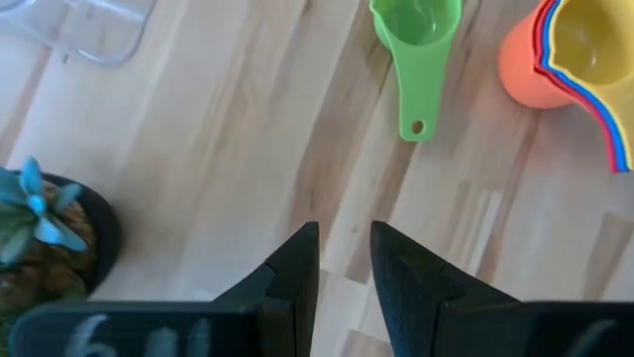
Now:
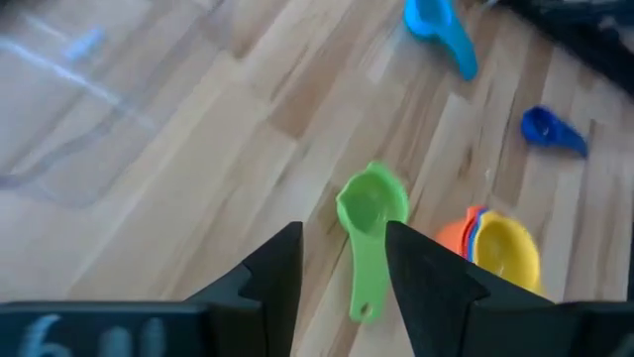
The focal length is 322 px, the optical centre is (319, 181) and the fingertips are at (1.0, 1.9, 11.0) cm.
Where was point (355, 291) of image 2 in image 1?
[402, 110]
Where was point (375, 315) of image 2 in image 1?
[429, 133]
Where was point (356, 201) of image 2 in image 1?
[397, 14]
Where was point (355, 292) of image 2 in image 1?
[402, 111]
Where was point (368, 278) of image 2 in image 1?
[416, 96]
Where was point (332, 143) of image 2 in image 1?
out of view
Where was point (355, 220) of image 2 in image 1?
[399, 34]
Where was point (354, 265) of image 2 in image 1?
[399, 86]
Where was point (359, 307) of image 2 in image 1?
[409, 126]
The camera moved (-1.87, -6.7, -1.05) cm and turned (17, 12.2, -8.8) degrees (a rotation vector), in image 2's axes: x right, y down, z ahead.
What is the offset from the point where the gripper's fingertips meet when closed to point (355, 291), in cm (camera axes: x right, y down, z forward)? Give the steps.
In image 1: (402, 110)
Lens distortion: small
Corrected for the turn = (402, 110) rotated by (-17, -12.2, 8.8) degrees = (333, 215)
Parallax in y = 215 − 291 = -76 px
Pixels from centre = 215 − 181 = 34 px
Depth = (focal length × move down − pixels from centre × move ahead) ÷ parallax = (322 × (-6.7) − 34 × (-1.05)) ÷ (-76) = (-2157.4 − (-35.7)) ÷ (-76) = -2121.7 ÷ (-76) = 27.9 cm
Right of the camera = (x − centre x) × depth ÷ focal length = (355 − 319) × 27.9 ÷ 322 = 3.1 cm
Down from the camera = (y − centre y) × depth ÷ focal length = (291 − 181) × 27.9 ÷ 322 = 9.5 cm
Offset = (right, down, depth) − fingertips = (3.1, 9.5, 27.9) − (1.0, 1.9, 11.0) = (2.1, 7.6, 16.9) cm
Between the fingers? no
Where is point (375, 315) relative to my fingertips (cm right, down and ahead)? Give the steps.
In image 1: (429, 133)
Lens distortion: small
Corrected for the turn = (429, 133) rotated by (-17, -12.2, 8.8) degrees = (355, 241)
Parallax in y = 241 − 315 = -74 px
Pixels from centre = 241 − 181 = 60 px
Depth = (focal length × move down − pixels from centre × move ahead) ÷ parallax = (322 × (-6.7) − 60 × (-1.05)) ÷ (-74) = (-2157.4 − (-63)) ÷ (-74) = -2094.4 ÷ (-74) = 28.3 cm
Right of the camera = (x − centre x) × depth ÷ focal length = (375 − 319) × 28.3 ÷ 322 = 4.9 cm
Down from the camera = (y − centre y) × depth ÷ focal length = (315 − 181) × 28.3 ÷ 322 = 11.8 cm
Offset = (right, down, depth) − fingertips = (4.9, 11.8, 28.3) − (1.0, 1.9, 11.0) = (3.9, 9.9, 17.3) cm
Between the fingers? no
